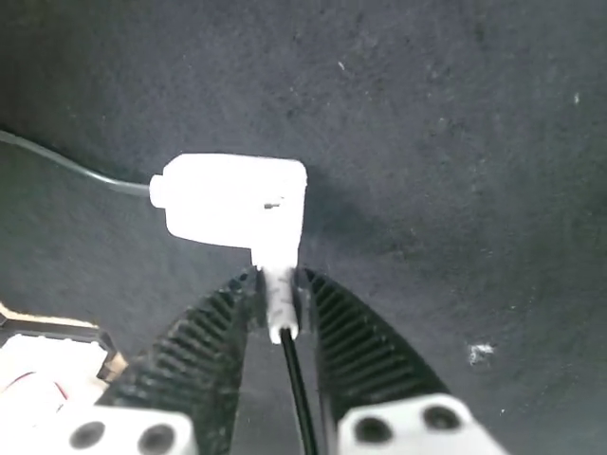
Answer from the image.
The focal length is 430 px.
Q: distance from camera to pixel column 481, row 213? Give it in centimetres. Answer in a sentence.
A: The depth of pixel column 481, row 213 is 15.8 cm.
Q: distance from camera to the white plug at pixel column 277, row 301? Give it in centimetres. Answer in a sentence.
A: The depth of the white plug at pixel column 277, row 301 is 12.7 cm.
Q: distance from camera to pixel column 224, row 22? Give it in centimetres. Answer in a sentence.
A: The depth of pixel column 224, row 22 is 13.5 cm.
Q: distance from camera to pixel column 391, row 198? Give it in centimetres. Answer in a sentence.
A: The depth of pixel column 391, row 198 is 15.9 cm.
Q: distance from camera to pixel column 218, row 250? Give it in centimetres. Answer in a sentence.
A: The depth of pixel column 218, row 250 is 18.2 cm.
Q: distance from camera to pixel column 96, row 53? Give it in centimetres. Answer in a sentence.
A: The depth of pixel column 96, row 53 is 14.4 cm.
Q: Who's farther from the camera here, pixel column 364, row 317 or pixel column 96, row 185? Answer in a sentence.
A: Comparing pixel column 364, row 317 with pixel column 96, row 185, the object at greater depth is pixel column 96, row 185.
Q: Distance, the white plug at pixel column 277, row 301 to pixel column 224, row 22? Give it in centimetres. Answer in a sentence.
A: The real-world distance between the white plug at pixel column 277, row 301 and pixel column 224, row 22 is approximately 8.8 cm.
